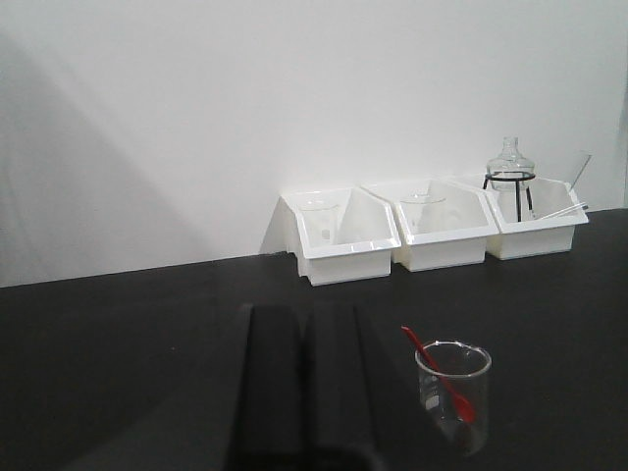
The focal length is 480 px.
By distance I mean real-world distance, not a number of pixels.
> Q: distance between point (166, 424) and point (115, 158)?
0.846 m
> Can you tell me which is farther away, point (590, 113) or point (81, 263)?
Point (590, 113)
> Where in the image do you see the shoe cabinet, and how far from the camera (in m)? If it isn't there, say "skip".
skip
